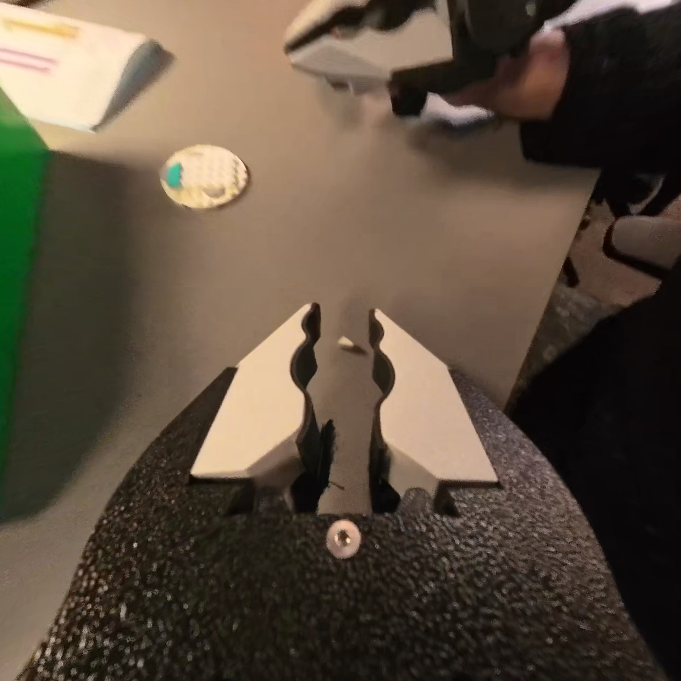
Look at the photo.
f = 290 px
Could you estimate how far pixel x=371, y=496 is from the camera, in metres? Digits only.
0.156

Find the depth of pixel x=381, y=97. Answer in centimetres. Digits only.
27.8

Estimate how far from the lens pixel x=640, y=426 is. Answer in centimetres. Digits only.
18.6

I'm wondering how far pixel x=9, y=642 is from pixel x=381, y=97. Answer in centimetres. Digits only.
44.3

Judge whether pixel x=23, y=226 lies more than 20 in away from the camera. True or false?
false

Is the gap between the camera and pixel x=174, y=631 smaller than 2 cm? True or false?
false

